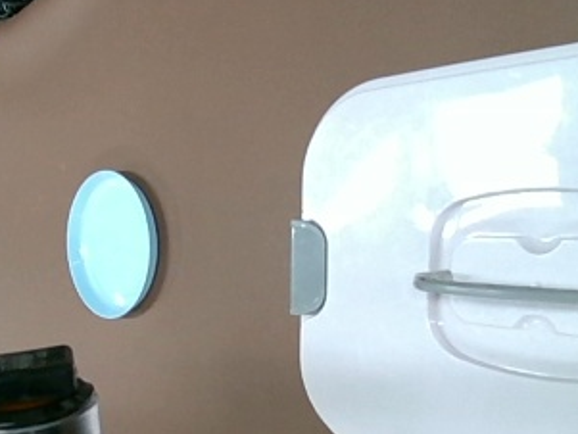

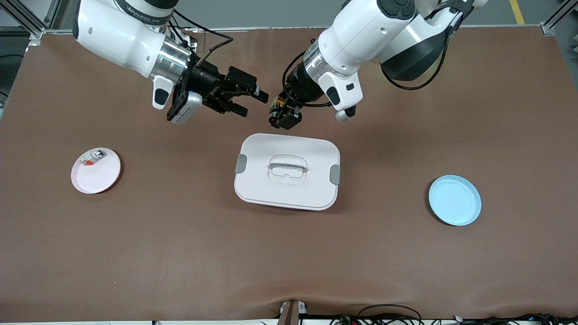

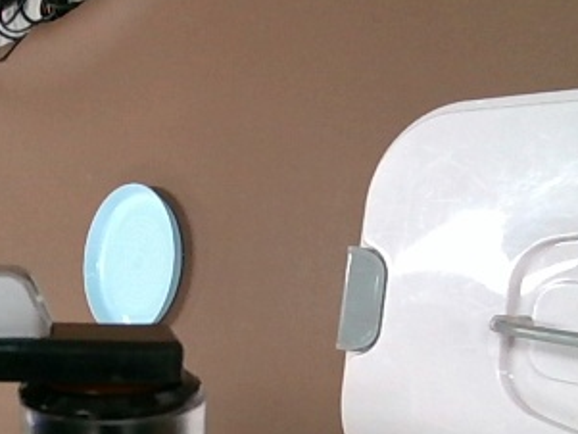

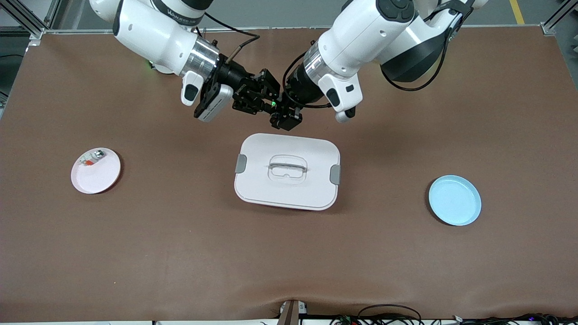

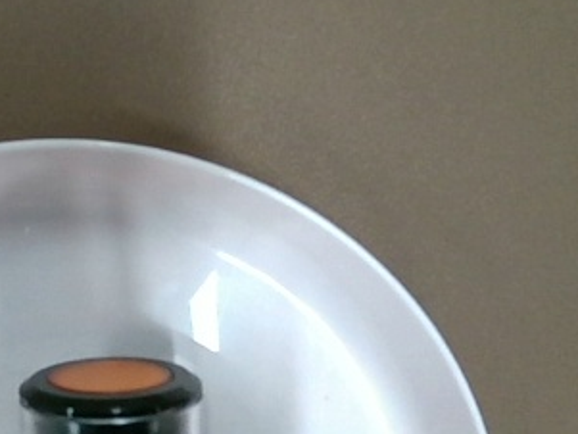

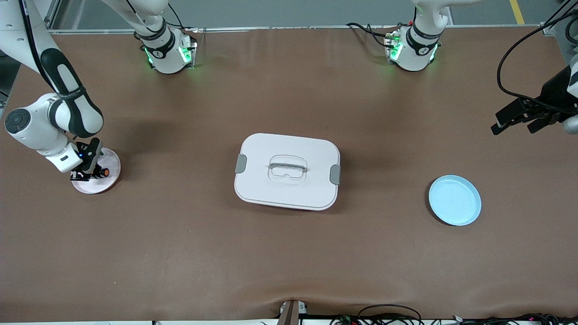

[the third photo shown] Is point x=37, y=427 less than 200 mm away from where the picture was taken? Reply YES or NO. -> YES
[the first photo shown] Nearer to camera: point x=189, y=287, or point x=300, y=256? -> point x=300, y=256
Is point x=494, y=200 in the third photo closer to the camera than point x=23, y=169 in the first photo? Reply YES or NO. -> YES
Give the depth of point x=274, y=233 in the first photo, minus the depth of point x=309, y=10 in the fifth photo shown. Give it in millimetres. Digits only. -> 581
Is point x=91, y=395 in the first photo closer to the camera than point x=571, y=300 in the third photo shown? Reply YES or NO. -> YES
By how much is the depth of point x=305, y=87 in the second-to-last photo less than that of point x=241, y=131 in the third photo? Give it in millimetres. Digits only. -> 628
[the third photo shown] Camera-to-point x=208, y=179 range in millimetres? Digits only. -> 823
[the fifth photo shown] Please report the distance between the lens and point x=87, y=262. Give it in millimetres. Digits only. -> 151
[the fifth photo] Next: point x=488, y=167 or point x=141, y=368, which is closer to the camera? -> point x=141, y=368
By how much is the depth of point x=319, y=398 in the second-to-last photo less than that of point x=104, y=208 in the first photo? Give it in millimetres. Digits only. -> 762
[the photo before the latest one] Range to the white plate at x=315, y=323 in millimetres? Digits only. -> 164
